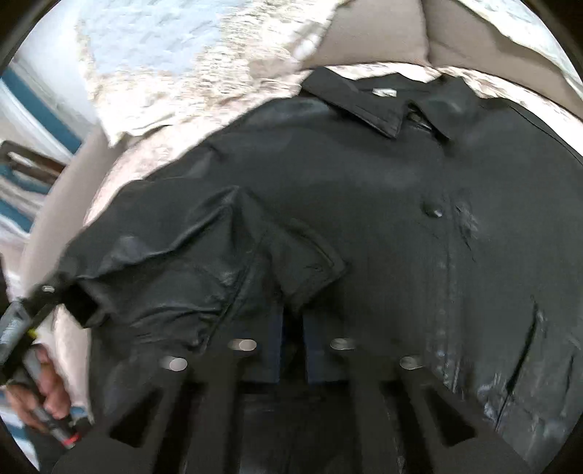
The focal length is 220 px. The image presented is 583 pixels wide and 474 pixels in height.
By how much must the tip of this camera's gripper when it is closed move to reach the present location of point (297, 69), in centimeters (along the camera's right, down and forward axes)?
(0.6, -23.8, 7.1)

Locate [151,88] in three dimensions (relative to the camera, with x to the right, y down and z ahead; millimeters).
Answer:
(-184, -207, 199)

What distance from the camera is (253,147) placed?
0.448 ft

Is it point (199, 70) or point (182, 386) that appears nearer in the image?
point (182, 386)

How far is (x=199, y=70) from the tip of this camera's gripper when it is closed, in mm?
260

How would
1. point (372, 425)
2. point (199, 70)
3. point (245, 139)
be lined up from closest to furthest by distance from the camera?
point (372, 425) → point (245, 139) → point (199, 70)

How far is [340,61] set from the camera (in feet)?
0.629

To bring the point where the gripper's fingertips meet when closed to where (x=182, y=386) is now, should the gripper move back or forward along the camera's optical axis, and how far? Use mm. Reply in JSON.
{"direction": "back", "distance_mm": 79}

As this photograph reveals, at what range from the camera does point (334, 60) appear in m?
0.191

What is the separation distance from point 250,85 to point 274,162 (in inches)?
5.98

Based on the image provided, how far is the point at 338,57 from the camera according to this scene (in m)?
0.186

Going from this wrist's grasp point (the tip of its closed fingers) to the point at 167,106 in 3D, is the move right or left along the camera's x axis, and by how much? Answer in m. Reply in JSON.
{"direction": "left", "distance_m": 0.164}

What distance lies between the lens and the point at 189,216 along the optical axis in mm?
122

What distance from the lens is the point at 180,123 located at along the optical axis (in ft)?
0.781

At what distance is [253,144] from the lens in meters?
0.137

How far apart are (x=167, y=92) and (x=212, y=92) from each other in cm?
6.8

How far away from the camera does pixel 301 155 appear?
128mm

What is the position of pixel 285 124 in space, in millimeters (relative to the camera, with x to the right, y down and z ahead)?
(-4, -82, 138)

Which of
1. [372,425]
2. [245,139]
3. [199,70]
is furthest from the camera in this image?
[199,70]

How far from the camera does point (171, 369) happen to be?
2.16 inches

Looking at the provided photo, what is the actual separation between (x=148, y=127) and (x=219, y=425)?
36.0 centimetres

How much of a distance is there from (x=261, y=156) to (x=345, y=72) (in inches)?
5.82

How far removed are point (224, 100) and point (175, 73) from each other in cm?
7.8

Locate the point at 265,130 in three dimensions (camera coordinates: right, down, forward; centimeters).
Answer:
(-1.7, -7.8, 13.9)

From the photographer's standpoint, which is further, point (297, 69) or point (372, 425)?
point (297, 69)

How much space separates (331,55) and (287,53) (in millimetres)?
52
